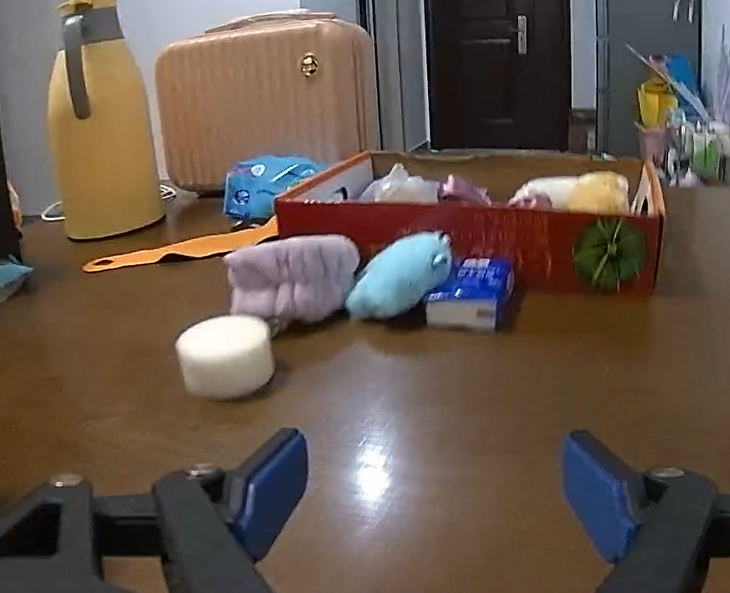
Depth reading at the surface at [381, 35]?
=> ~388.7 cm
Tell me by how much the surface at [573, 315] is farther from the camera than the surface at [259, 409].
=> ~7.3 cm
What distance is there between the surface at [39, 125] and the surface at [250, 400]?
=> ~392.8 cm
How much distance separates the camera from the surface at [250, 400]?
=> ~35.9 cm
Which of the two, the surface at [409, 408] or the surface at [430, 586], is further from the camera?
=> the surface at [409, 408]
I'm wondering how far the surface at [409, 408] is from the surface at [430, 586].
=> ~12.9 cm
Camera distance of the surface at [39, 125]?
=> ~350.7 cm
